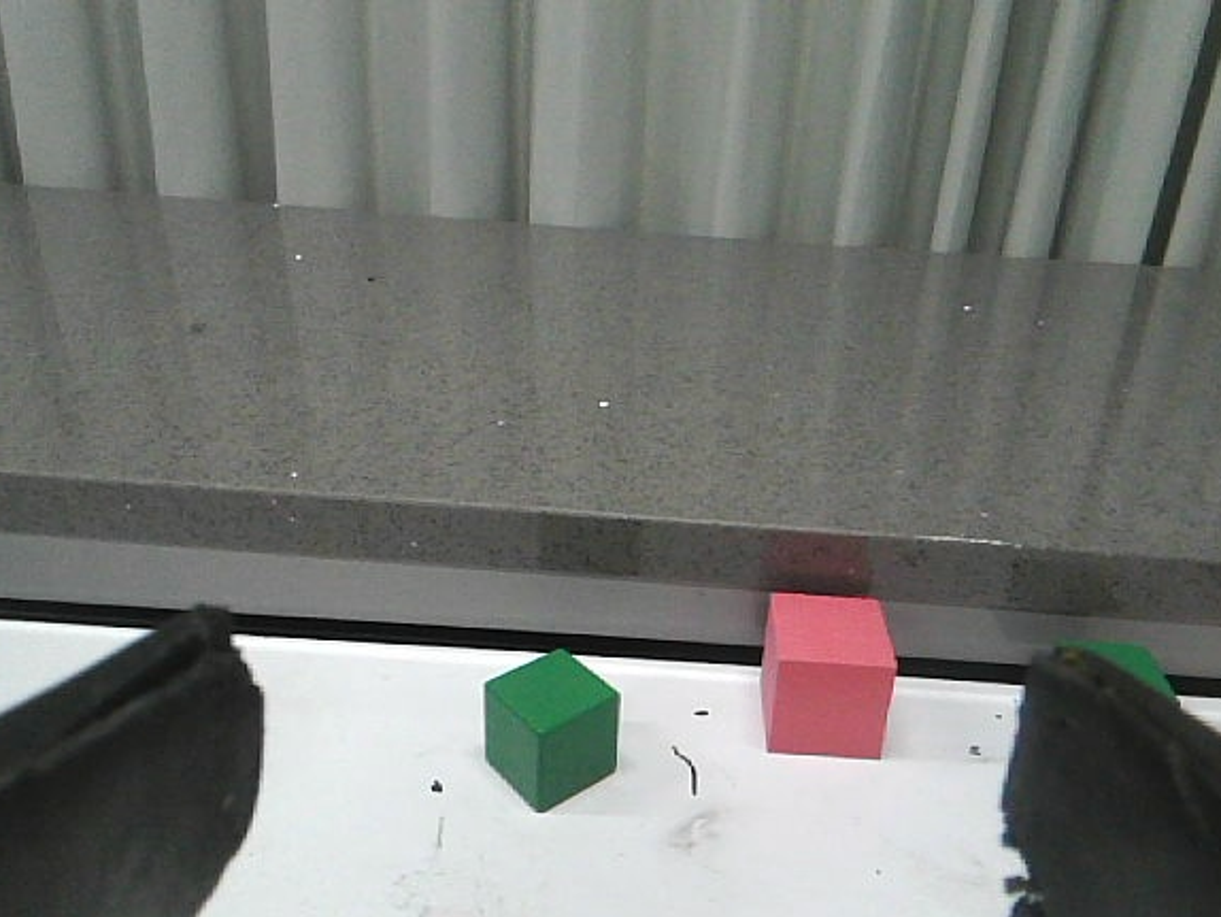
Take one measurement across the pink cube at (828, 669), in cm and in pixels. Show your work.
True span ~ 8.1 cm
Endpoints: (824, 753), (833, 598)
Span in the image = sqrt((833 - 824)**2 + (753 - 598)**2) = 155 px
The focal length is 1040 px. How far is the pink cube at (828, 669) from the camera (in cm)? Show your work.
Distance from the camera = focal length * true span / span in the image = 1040 * 8.1 / 155 = 54.3 cm
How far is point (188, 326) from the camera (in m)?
0.787
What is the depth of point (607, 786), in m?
0.518
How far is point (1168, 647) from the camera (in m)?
0.590
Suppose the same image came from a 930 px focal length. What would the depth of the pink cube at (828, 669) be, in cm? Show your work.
Distance from the camera = focal length * true span / span in the image = 930 * 8.1 / 155 = 48.6 cm
